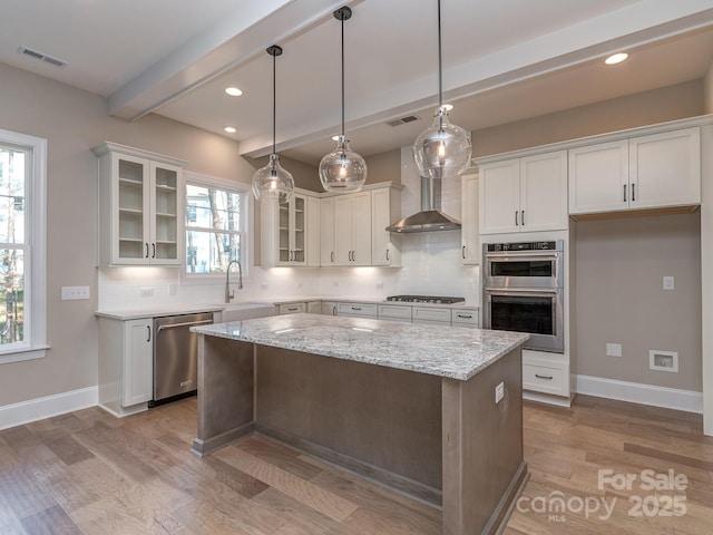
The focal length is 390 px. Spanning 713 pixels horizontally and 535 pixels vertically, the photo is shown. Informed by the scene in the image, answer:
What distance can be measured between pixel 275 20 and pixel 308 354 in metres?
2.16

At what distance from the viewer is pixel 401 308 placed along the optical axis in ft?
15.5

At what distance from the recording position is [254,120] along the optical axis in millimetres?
4445

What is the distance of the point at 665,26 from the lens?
7.85ft

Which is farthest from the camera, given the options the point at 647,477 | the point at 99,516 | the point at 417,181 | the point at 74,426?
the point at 417,181

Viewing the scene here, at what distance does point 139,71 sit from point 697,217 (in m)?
5.11

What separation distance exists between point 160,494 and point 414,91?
3.58 metres

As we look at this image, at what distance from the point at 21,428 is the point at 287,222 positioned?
3553 mm

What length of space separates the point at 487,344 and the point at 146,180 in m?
3.60

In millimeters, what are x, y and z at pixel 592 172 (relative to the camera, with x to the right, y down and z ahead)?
(2152, -870, 3527)

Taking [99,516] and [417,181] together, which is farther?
[417,181]

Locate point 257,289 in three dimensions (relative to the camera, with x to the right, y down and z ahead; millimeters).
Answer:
(-1355, 298, 5305)

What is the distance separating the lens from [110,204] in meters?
3.66

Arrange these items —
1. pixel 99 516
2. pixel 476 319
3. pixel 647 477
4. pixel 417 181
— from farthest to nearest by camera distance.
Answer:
pixel 417 181
pixel 476 319
pixel 647 477
pixel 99 516

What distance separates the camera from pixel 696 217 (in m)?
3.46

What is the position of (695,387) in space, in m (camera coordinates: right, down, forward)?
(3.06, 1.08, 3.49)

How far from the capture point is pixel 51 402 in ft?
11.4

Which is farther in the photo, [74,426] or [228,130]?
[228,130]

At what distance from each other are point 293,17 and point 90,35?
1.67 metres

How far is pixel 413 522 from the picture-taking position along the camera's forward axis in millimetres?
1990

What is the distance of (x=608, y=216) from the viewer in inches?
147

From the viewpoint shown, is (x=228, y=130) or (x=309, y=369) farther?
(x=228, y=130)

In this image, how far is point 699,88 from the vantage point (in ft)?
11.4
